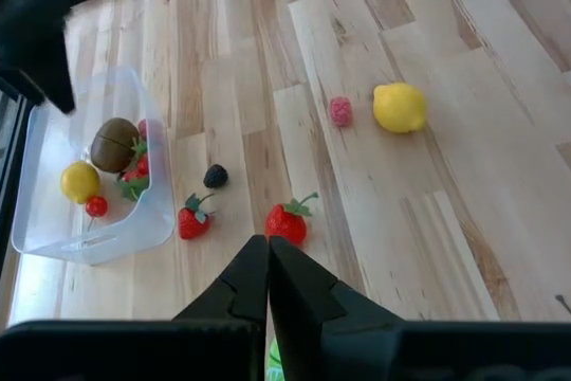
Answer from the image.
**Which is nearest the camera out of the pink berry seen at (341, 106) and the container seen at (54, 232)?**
The pink berry

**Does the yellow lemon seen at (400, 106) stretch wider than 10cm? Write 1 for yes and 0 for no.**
0

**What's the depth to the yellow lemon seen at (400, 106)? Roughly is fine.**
Approximately 31cm

